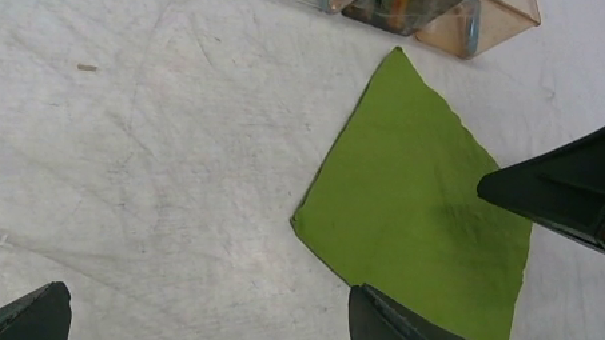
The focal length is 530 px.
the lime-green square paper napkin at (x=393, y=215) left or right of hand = right
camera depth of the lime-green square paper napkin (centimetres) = 37.0
